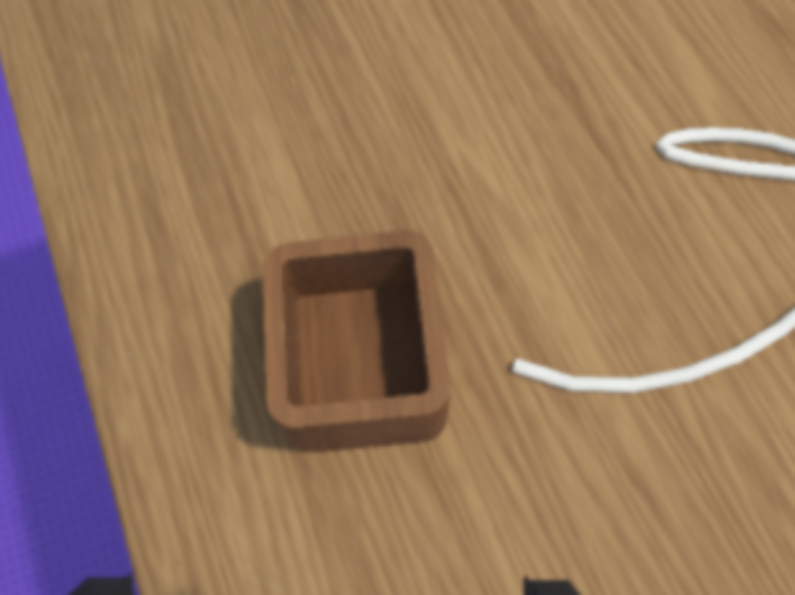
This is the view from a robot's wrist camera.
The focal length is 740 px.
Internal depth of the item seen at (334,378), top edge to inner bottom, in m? 0.041 m
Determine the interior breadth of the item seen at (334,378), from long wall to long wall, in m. 0.060 m
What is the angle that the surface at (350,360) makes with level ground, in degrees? 0°
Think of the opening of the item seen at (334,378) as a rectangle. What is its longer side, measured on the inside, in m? 0.069 m
